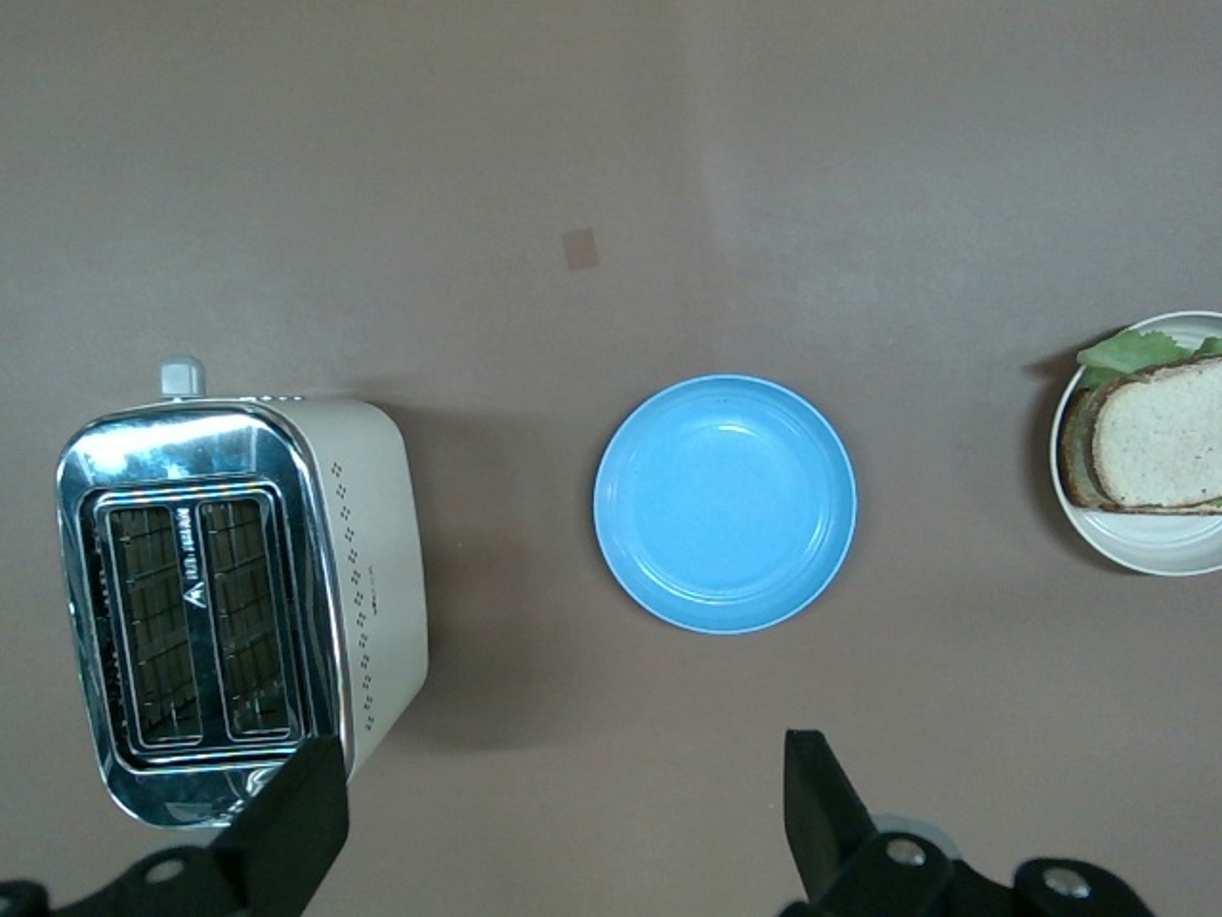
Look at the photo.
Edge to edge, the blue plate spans 20.0 centimeters.
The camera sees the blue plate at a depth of 57.7 centimeters.
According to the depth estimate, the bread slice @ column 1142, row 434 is 52.9 centimeters from the camera.
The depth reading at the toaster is 43.4 centimeters.
